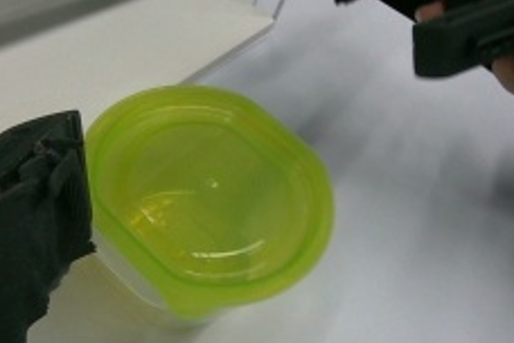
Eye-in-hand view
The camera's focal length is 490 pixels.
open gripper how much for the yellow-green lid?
101 mm
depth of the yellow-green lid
199 mm
